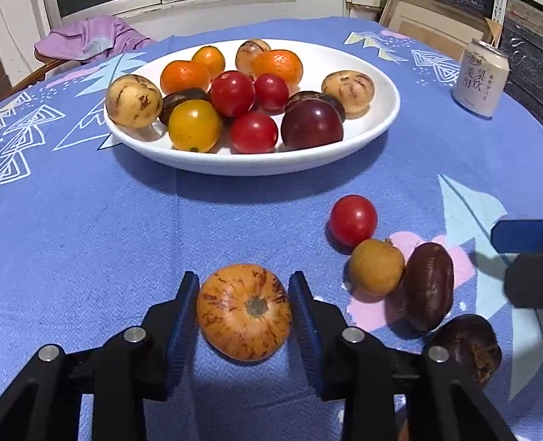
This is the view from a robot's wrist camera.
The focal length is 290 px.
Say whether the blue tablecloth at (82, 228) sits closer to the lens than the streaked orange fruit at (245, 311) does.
no

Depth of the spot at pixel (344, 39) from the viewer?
42.3 centimetres

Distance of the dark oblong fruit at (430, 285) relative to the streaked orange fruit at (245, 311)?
7.6 centimetres

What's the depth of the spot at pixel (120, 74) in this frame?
32.2 centimetres

